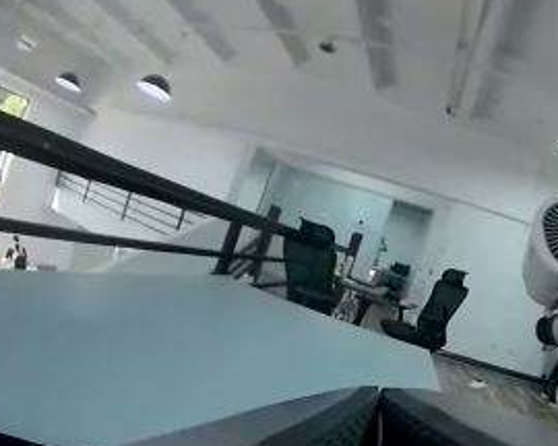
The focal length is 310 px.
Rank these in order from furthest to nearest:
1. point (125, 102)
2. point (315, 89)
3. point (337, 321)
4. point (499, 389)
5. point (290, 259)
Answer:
point (125, 102) > point (315, 89) > point (499, 389) > point (290, 259) > point (337, 321)

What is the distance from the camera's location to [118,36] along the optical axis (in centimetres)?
562.9

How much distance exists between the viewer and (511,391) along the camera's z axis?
8.733 ft

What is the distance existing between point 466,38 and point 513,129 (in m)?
1.963

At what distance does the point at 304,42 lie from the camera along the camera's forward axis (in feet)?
14.646

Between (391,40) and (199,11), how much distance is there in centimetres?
311.4

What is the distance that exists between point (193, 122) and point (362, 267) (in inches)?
162.91

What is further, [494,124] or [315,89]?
[315,89]

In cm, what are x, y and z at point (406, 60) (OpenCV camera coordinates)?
(160.6, -225.5, 374.0)

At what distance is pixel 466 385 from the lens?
2.712 metres

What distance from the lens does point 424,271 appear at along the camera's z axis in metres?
4.780

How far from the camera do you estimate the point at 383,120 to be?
4.559 metres

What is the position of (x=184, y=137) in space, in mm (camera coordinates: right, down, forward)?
(-1791, -1585, 5968)

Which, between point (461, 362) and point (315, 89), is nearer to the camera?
point (461, 362)

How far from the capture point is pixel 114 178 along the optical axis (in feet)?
3.066

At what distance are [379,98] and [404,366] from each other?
4.754 meters

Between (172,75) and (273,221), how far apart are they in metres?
5.832

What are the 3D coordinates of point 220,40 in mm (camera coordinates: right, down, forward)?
(-1145, -3122, 5183)

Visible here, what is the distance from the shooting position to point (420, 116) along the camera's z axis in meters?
4.333

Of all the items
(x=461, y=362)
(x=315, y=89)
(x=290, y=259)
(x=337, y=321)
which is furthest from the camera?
(x=315, y=89)

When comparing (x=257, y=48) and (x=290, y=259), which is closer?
(x=290, y=259)

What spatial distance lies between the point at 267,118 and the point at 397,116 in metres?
2.189

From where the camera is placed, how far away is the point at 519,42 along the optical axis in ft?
7.505
